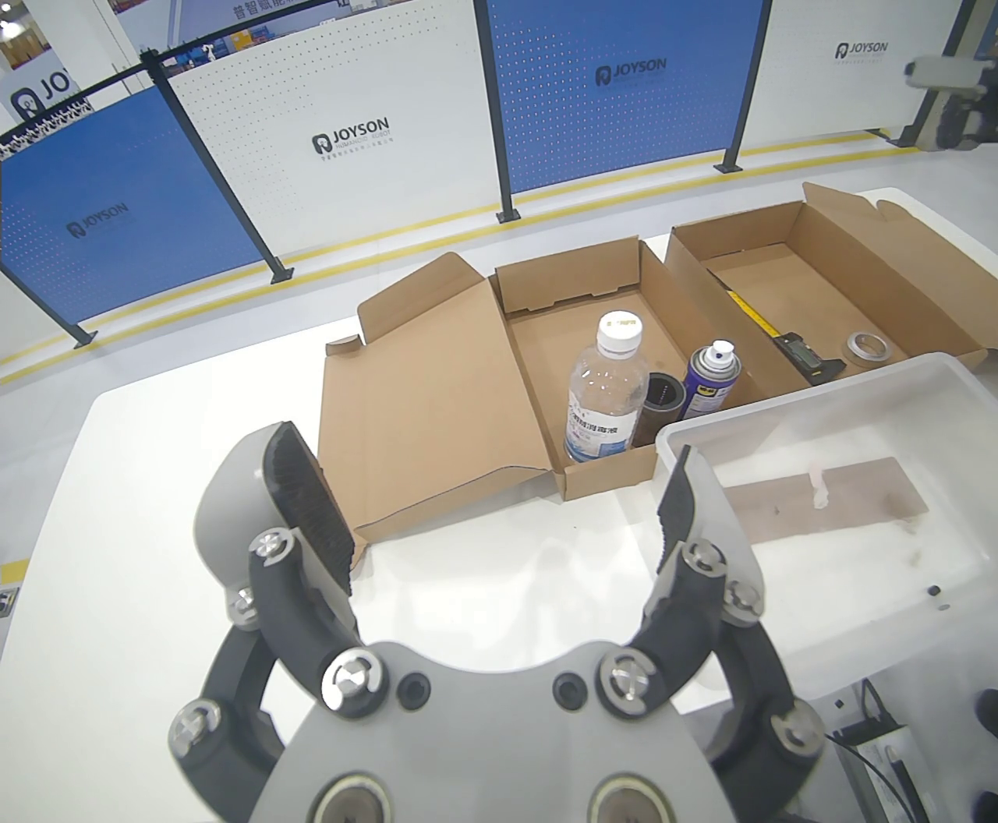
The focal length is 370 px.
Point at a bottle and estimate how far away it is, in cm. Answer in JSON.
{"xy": [608, 386], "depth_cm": 28.5}
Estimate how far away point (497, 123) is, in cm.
195.4
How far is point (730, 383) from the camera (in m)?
0.334
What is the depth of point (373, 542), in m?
0.391
